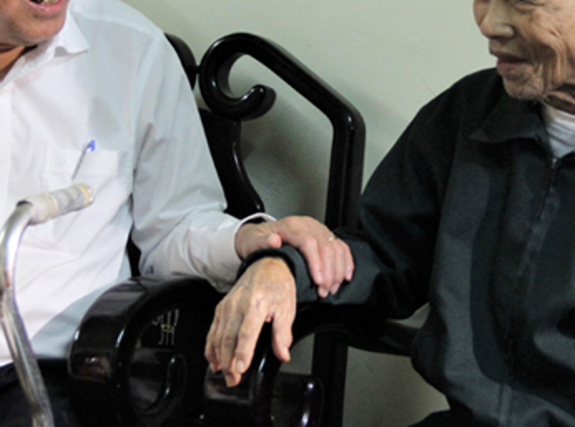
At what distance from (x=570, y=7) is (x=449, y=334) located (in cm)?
47

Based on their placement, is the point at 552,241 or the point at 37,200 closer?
the point at 37,200

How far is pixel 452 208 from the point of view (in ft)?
5.56

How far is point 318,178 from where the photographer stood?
2.26 m

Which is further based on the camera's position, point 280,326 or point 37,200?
point 280,326

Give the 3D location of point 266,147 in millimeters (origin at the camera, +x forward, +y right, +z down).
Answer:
(2307, -40, -128)

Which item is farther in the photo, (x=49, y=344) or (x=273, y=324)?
(x=49, y=344)

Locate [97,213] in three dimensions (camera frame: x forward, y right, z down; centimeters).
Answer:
(195, -31, 0)

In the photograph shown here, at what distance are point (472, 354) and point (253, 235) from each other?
0.36m

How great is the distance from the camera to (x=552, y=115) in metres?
1.65

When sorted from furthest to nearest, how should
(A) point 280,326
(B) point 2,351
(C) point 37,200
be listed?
(B) point 2,351, (A) point 280,326, (C) point 37,200

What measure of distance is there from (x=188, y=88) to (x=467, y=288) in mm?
644

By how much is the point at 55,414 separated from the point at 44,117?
478 mm

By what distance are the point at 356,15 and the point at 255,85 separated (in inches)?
9.0

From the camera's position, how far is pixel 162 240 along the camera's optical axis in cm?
198

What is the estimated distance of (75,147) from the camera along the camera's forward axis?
1.94 meters

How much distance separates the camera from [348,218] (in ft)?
6.86

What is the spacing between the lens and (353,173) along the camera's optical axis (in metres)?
2.07

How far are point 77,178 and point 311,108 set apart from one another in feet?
1.70

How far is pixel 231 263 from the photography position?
1834 mm

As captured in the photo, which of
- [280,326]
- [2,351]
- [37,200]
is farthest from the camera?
[2,351]

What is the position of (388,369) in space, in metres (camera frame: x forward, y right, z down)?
(2.29, 0.19, 0.29)

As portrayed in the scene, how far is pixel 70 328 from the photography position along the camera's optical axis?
1.91 m
